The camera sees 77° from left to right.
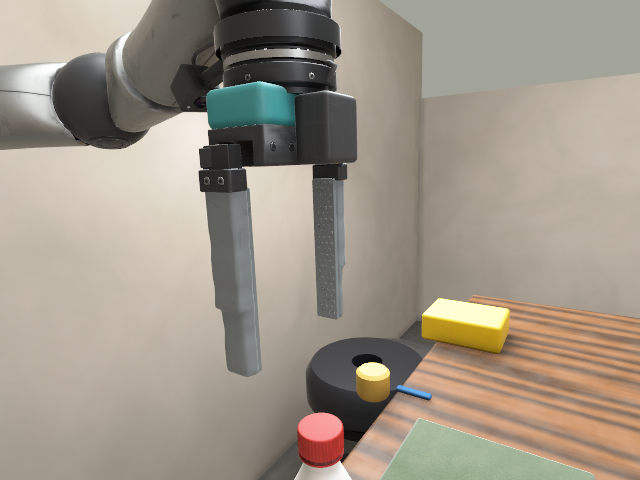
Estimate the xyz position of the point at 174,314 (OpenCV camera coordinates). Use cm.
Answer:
(-39.8, 20.4, 110.1)

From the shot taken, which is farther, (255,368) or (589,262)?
(589,262)

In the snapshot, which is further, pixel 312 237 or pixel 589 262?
pixel 589 262

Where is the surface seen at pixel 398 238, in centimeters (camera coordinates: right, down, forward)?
(47.7, -0.9, 244.7)

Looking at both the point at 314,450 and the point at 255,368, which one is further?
the point at 314,450

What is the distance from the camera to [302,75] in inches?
7.91

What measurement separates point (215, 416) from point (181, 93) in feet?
3.972

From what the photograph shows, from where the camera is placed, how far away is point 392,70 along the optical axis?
2189 millimetres

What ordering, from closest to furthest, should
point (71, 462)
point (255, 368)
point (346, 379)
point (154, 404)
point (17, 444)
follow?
point (255, 368)
point (17, 444)
point (71, 462)
point (154, 404)
point (346, 379)

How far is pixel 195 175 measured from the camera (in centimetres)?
112.6

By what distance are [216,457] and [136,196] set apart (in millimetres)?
859

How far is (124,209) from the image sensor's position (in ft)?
3.141

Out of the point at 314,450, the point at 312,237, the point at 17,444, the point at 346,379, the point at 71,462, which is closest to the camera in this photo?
the point at 314,450

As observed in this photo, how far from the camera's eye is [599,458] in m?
0.519

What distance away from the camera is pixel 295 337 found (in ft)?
5.248

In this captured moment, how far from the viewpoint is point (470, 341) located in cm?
81.9

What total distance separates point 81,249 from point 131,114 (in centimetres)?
64.7

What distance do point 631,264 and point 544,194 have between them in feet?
1.835

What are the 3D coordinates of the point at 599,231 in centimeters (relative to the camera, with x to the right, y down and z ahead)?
(151.0, -4.6, 217.5)

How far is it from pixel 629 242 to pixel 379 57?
5.328 feet

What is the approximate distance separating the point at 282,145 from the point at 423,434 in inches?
19.93

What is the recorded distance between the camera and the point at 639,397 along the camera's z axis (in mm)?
645

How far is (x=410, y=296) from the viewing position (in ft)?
8.886
